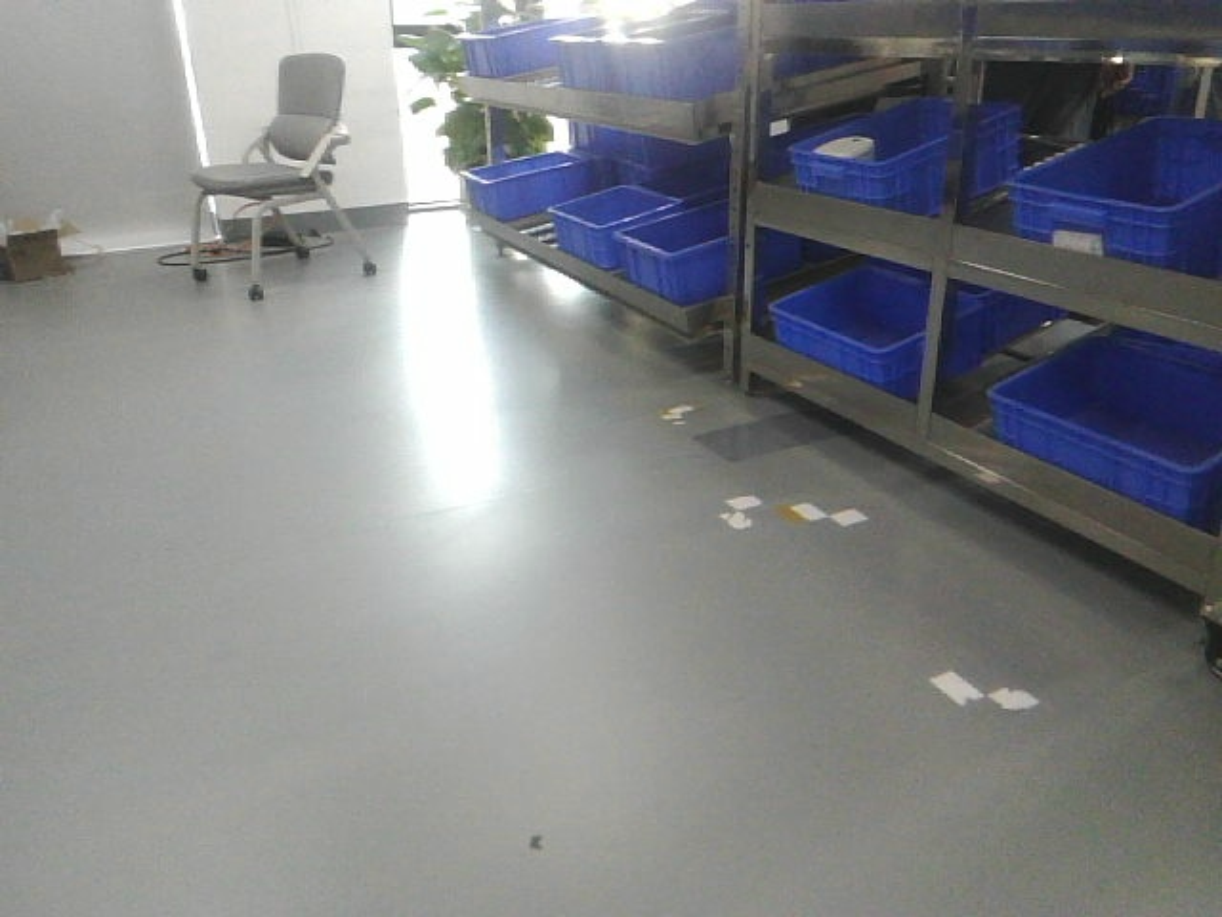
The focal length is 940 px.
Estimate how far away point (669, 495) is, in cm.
215.5
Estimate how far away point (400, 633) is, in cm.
164.7
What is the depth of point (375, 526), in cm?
202.9
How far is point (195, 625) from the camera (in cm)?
173.3
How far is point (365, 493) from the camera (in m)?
2.166
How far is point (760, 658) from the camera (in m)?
1.553
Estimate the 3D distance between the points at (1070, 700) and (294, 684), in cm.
122.2
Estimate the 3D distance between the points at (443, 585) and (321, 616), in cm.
23.0
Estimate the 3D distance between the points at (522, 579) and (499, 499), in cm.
30.8
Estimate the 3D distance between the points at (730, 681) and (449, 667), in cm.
46.3
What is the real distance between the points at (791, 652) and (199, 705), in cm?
96.0
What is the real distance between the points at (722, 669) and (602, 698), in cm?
20.9
